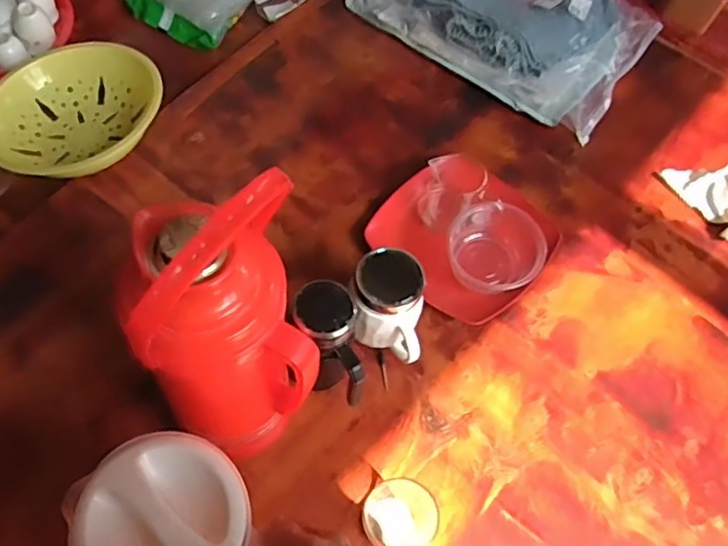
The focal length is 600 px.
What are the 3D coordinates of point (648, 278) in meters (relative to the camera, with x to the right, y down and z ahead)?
(0.354, 0.010, 0.812)

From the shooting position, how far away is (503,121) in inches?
35.65

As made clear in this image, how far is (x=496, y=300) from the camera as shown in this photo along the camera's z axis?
2.541ft

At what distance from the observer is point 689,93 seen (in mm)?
994

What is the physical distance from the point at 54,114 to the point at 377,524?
2.396 ft

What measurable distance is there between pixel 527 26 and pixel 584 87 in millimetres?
117

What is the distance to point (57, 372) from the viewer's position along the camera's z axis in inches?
26.13

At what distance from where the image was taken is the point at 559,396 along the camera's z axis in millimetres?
732

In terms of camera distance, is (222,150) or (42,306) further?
(222,150)

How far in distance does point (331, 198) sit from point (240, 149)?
157 millimetres

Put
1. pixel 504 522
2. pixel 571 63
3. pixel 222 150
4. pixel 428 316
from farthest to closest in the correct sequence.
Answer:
pixel 571 63 → pixel 222 150 → pixel 428 316 → pixel 504 522

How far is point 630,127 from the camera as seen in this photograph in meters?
0.969

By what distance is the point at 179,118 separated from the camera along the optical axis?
2.850 feet

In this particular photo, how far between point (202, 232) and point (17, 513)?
1.527ft

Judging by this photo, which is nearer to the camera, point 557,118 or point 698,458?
point 698,458

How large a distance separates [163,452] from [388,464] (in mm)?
311

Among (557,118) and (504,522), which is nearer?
(504,522)

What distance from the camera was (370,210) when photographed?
2.724ft

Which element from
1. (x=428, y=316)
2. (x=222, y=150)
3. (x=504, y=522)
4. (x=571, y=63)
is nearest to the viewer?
(x=504, y=522)

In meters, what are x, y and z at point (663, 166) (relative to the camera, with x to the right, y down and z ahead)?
(0.403, -0.141, 0.898)

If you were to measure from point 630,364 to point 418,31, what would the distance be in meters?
0.567

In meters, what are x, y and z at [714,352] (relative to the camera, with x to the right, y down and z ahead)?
(0.420, 0.100, 0.780)

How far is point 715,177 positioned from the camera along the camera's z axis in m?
0.855
